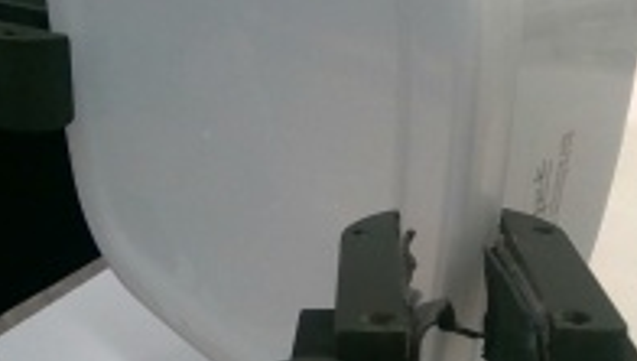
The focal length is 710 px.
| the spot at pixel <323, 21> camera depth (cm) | 13 |
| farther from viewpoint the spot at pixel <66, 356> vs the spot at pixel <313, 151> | spot at pixel <66, 356> |
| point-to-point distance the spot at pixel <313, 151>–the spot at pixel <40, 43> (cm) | 7 |
